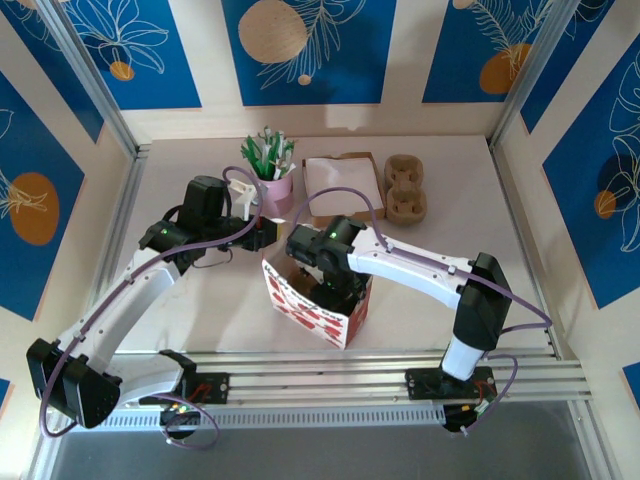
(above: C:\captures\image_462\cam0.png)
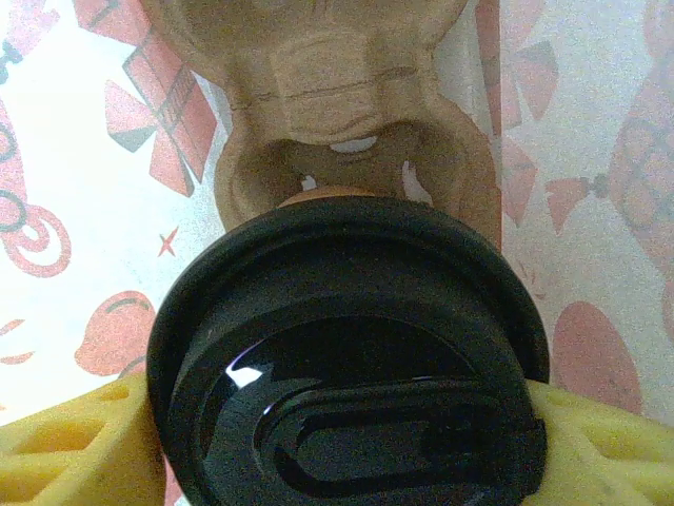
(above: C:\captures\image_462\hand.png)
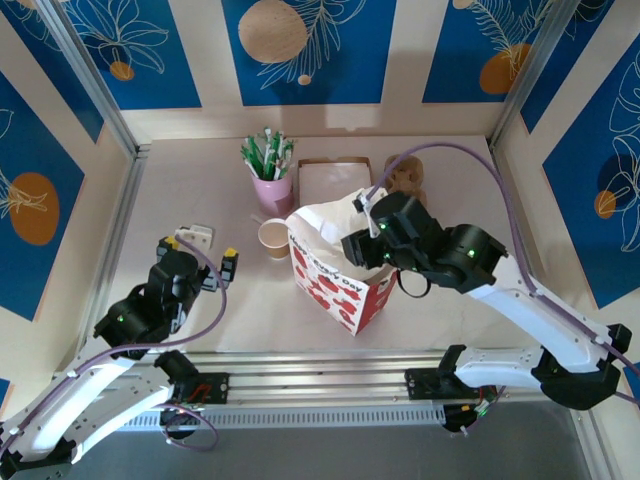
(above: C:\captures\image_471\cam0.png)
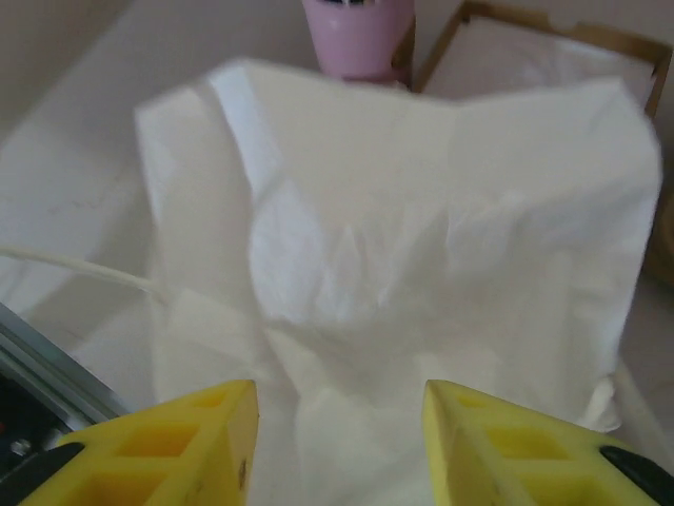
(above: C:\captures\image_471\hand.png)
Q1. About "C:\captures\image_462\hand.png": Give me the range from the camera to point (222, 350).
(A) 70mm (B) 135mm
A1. A

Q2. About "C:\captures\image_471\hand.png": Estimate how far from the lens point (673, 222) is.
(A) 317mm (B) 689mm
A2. A

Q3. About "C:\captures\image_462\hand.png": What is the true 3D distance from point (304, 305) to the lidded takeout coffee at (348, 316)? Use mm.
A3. 8mm

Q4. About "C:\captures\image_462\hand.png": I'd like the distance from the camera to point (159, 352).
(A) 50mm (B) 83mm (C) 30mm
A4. B

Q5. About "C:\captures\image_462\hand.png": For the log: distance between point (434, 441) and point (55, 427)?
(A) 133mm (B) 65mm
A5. B

